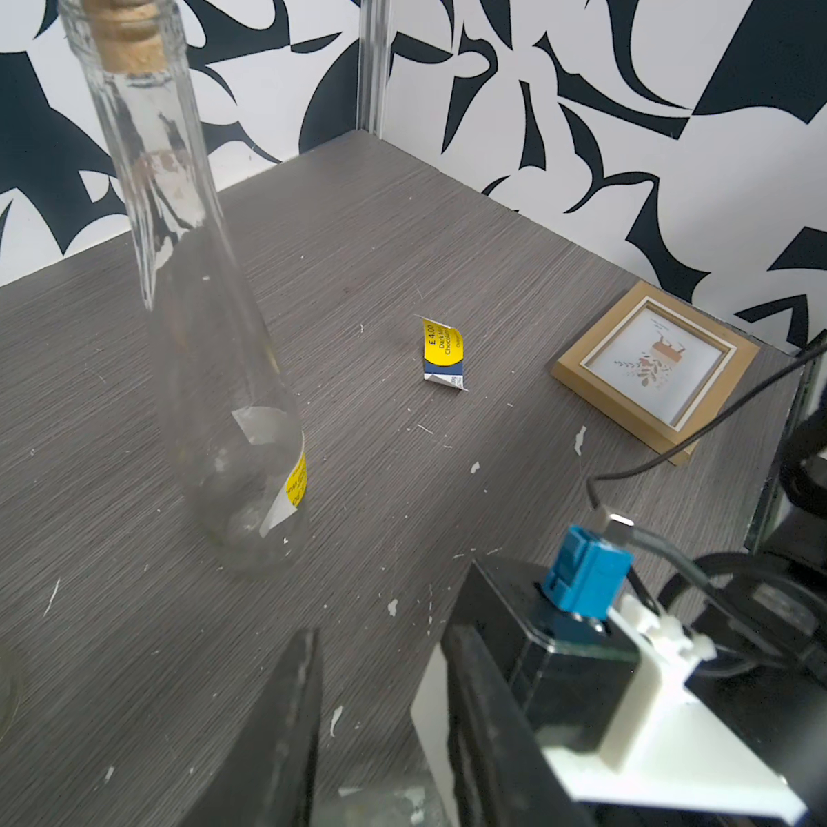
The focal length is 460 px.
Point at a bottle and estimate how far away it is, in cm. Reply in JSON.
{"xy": [233, 432], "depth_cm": 21.5}
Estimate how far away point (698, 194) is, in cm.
58.2
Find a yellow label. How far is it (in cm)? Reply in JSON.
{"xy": [444, 346], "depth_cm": 48.2}
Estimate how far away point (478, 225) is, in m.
0.650
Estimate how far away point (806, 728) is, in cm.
12.7
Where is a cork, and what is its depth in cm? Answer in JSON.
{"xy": [136, 53], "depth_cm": 12.0}
